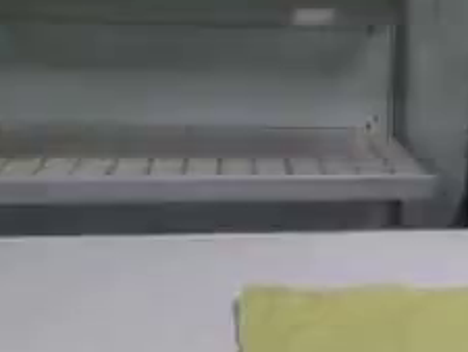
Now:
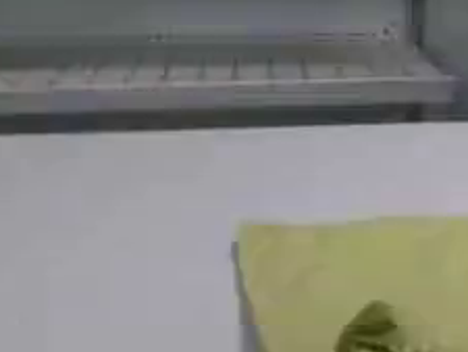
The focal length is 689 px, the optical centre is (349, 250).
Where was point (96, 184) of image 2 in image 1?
[79, 289]
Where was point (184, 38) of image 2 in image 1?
[168, 128]
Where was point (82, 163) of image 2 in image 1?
[64, 265]
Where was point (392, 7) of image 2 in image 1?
[375, 102]
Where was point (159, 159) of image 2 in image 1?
[144, 261]
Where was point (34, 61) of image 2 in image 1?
[17, 148]
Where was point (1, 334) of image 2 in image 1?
out of view
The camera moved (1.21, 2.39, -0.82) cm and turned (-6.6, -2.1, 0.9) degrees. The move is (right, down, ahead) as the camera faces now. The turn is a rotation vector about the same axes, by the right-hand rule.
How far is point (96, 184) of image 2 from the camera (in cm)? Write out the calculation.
Same point in image 1: (79, 289)
Lens distortion: small
With the camera's turn undone = (79, 289) rotated by (6.6, 2.1, -0.9) degrees = (108, 214)
Shift in y = 214 - 184 = 30 px
Pixels from centre = 214 - 250 = -36 px
Depth = (focal length * move down - pixels from centre * move ahead) / shift = (689 * 2.39 - (-36) * (-0.82)) / 30 = (1646.71 - 29.52) / 30 = 1617.19 / 30 = 53.9 cm
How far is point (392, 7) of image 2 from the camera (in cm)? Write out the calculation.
Same point in image 1: (375, 102)
Lens distortion: small
With the camera's turn undone = (375, 102) rotated by (6.6, 2.1, -0.9) degrees = (399, 15)
Shift in y = 15 - 7 = 8 px, too small to triangulate
Estimated depth ≈ 143.1 cm
